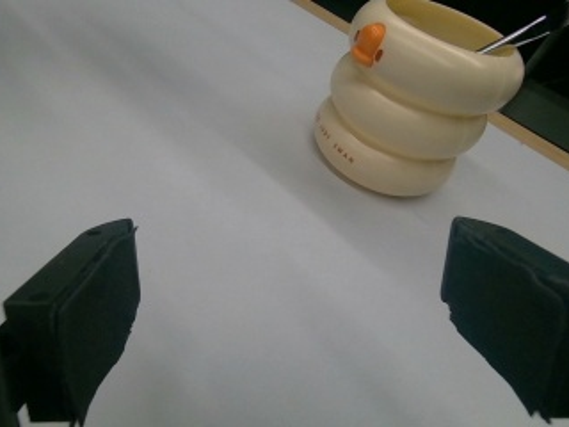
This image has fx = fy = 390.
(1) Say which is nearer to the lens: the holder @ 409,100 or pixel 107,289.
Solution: pixel 107,289
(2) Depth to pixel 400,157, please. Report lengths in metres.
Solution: 0.242 m
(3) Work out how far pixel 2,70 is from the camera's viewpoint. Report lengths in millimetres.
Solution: 243 mm
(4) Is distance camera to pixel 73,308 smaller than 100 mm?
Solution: yes
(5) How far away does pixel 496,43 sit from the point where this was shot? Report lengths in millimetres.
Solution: 225 mm
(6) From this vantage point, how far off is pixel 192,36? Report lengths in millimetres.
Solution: 355 mm
